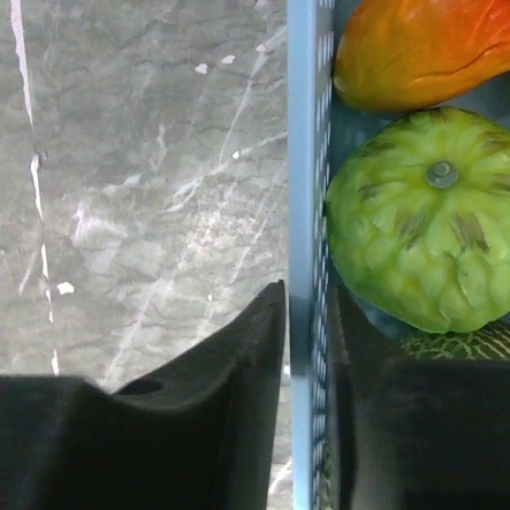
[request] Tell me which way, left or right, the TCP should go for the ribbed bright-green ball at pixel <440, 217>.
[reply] right
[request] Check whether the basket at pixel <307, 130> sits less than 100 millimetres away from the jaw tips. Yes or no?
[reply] yes
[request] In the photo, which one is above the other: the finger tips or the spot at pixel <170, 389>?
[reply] the finger tips
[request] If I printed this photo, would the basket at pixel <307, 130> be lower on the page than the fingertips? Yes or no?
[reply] no
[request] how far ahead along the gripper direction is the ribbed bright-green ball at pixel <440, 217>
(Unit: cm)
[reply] roughly 1.4 centimetres
